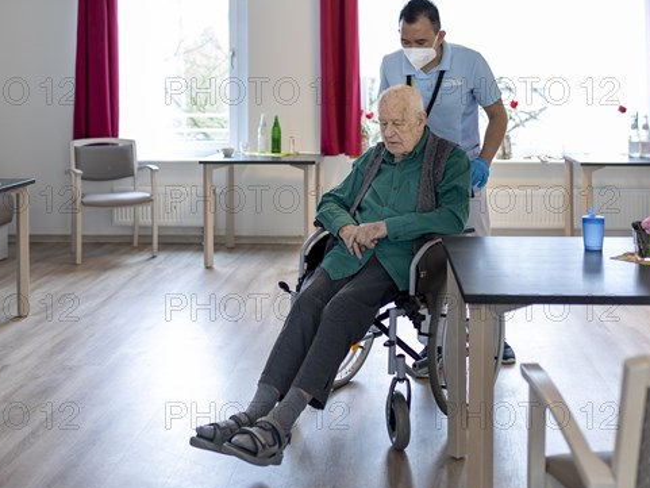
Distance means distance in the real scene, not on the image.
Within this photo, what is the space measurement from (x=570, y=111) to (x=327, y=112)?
1.63m

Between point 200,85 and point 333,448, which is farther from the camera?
point 200,85

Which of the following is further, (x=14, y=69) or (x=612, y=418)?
(x=14, y=69)

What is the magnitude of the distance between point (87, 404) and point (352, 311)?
1.13 meters

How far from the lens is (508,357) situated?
4.44 meters

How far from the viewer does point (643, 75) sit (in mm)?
7367

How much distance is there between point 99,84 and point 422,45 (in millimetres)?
3885

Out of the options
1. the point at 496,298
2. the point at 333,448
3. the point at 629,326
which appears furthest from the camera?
the point at 629,326

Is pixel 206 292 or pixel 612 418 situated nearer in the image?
pixel 612 418

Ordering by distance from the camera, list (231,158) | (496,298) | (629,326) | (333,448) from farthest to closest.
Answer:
(231,158) > (629,326) > (333,448) > (496,298)

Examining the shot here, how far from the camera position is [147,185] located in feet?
25.4

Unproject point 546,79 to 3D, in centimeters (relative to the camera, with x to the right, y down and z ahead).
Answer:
(148, -110, 748)

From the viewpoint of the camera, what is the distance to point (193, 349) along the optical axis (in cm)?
469

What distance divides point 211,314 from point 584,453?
3741 millimetres

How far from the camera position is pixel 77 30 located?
7405 millimetres

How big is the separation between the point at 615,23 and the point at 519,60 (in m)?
0.66

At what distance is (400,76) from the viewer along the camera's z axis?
4114 millimetres

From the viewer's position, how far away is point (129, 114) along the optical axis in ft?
25.5

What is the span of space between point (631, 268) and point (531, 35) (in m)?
4.85

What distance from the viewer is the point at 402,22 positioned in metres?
4.01

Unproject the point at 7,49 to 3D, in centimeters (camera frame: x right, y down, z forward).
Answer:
(-219, -134, 763)

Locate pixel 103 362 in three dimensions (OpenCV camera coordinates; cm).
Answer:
(-89, 48, 446)

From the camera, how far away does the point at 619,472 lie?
1.67 metres
